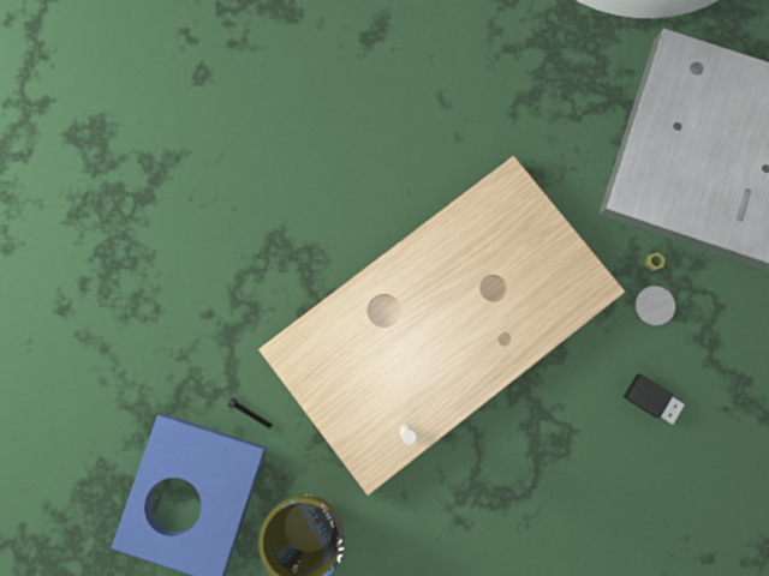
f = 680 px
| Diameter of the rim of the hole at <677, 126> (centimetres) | 0.6 |
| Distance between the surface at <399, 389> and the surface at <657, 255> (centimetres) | 18.2 |
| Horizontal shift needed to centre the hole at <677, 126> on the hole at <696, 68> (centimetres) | 4.1 |
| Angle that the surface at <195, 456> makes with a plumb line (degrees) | 90 |
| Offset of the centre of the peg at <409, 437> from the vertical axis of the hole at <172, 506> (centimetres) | 14.4 |
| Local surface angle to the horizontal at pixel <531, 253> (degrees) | 0 |
